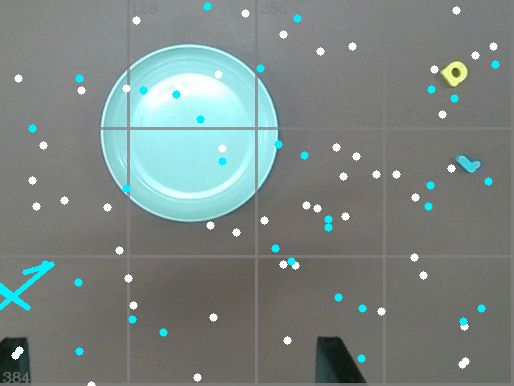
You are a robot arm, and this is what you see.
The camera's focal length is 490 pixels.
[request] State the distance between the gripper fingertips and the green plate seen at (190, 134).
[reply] 16.0 in
